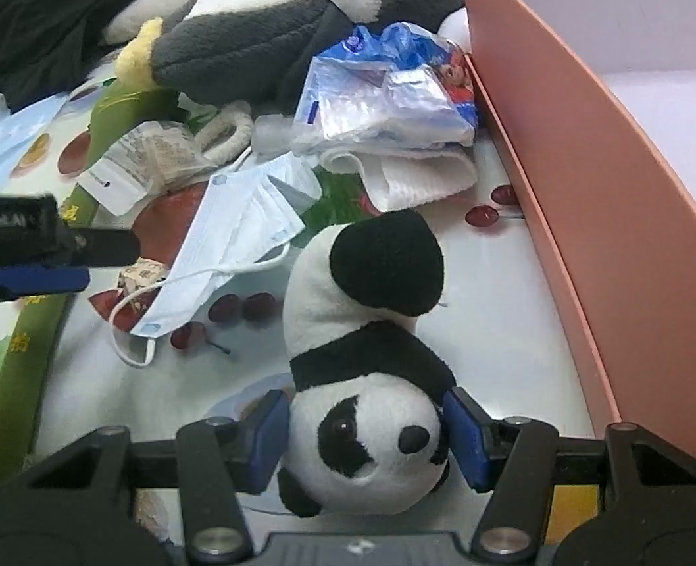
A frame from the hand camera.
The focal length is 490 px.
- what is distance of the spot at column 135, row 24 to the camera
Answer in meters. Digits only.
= 0.618
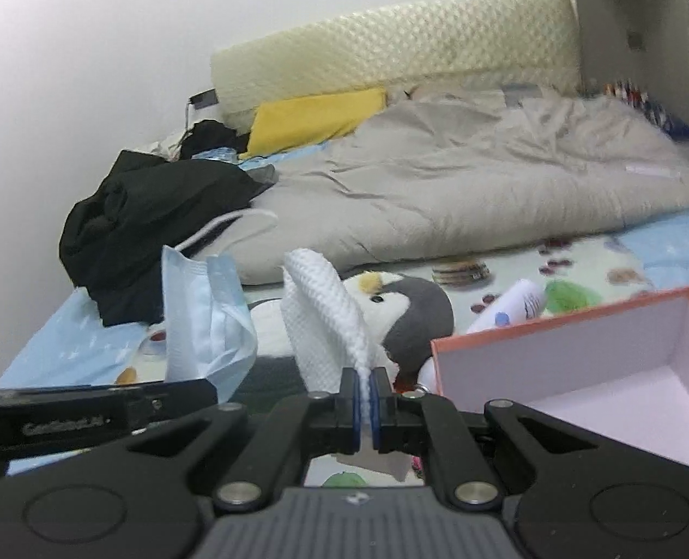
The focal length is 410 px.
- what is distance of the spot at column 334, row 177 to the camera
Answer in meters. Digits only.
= 0.961
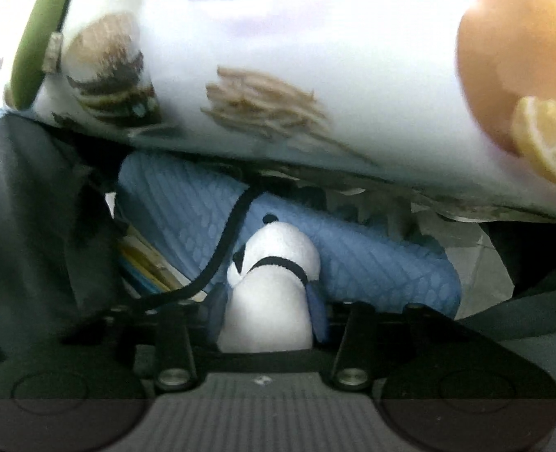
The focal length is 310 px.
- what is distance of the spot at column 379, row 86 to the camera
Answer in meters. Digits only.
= 0.092
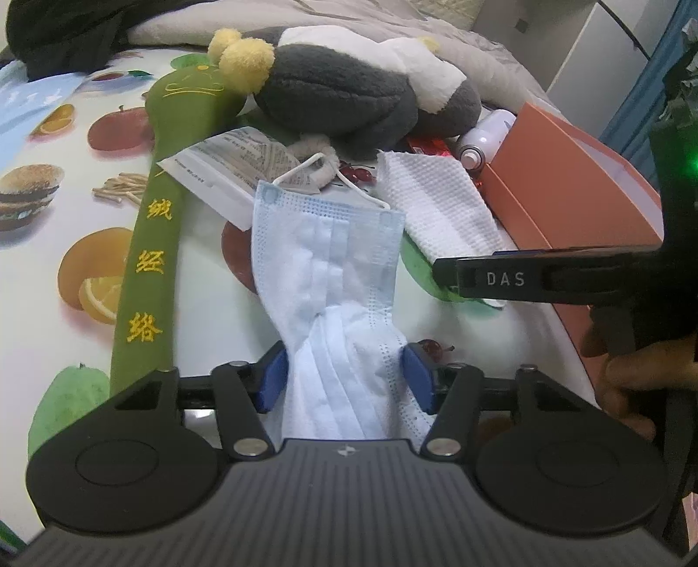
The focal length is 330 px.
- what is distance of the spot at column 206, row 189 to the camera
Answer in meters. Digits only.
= 0.180
